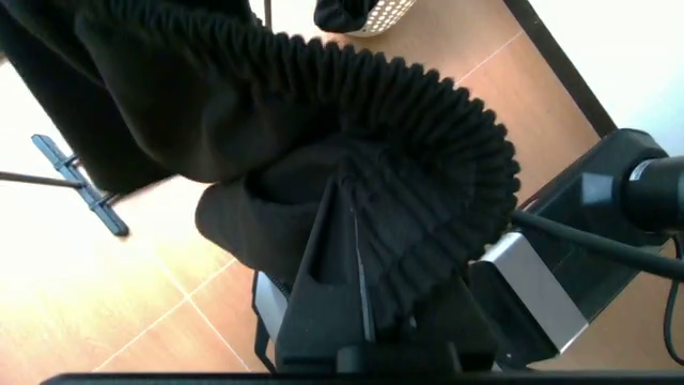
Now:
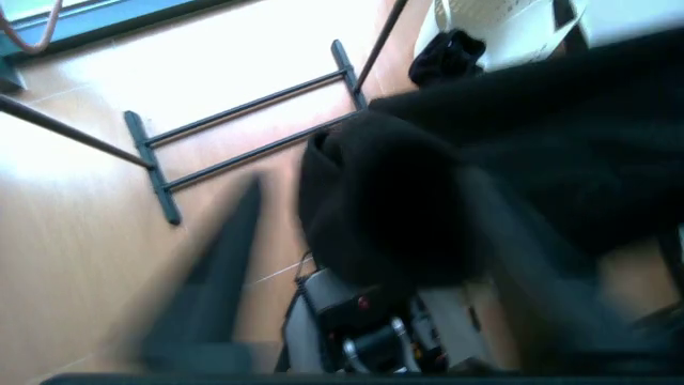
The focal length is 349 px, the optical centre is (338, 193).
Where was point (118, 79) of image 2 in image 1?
[11, 103]
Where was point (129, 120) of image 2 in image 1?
[39, 143]
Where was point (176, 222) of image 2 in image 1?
[124, 233]
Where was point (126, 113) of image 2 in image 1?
[34, 138]
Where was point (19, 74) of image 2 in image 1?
out of view
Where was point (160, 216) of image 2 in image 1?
[108, 231]
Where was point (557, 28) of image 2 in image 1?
out of view
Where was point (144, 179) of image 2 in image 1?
[78, 198]
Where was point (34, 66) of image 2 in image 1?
out of view
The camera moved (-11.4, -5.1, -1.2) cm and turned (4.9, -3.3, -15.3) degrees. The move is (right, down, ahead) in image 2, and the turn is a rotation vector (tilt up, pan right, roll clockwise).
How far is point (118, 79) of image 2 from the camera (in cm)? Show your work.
In image 1: (11, 103)
Lens distortion: small
Without the rotation = (11, 103) rotated by (-4.9, 3.3, 15.3) degrees = (83, 63)
Parallax in x = 83 - 118 = -35 px
Pixels from centre = 83 - 338 = -255 px
Depth = (focal length * move right - pixels from centre * move ahead) / parallax = (349 * (-11.4) - (-255) * (-1.2)) / (-35) = (-3978.6 - 306) / (-35) = -4284.6 / (-35) = 122.4 cm
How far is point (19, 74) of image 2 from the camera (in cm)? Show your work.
In image 1: out of view, so can't triangulate
Estimated depth ~ 118.0 cm
